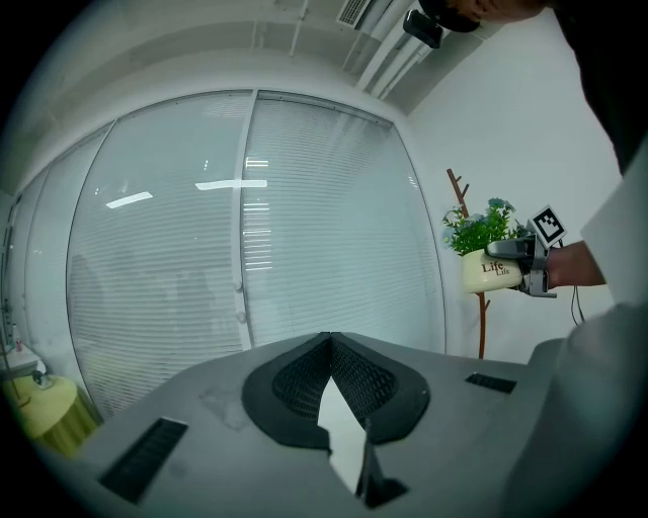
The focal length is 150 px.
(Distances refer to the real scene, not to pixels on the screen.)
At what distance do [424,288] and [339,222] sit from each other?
0.584m

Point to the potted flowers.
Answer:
[488, 258]

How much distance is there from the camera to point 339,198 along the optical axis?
2.105 ft

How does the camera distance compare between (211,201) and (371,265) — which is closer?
(211,201)

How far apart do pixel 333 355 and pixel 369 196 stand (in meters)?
0.732

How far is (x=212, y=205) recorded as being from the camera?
1.534ft

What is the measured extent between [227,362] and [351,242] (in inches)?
23.71

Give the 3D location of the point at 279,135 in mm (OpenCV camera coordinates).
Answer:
(-217, -587, 597)

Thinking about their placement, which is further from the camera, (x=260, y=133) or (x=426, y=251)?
(x=426, y=251)

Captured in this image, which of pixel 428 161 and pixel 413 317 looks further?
pixel 428 161

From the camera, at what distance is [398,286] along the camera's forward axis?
676 millimetres

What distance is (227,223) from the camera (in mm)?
481

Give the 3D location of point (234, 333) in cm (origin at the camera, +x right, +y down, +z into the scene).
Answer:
(-30.8, 25.7, 44.2)

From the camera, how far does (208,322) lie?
0.417 m

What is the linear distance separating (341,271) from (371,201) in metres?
0.374

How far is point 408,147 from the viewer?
0.888 m

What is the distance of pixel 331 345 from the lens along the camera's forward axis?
98mm

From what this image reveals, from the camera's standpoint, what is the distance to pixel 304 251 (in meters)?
0.561
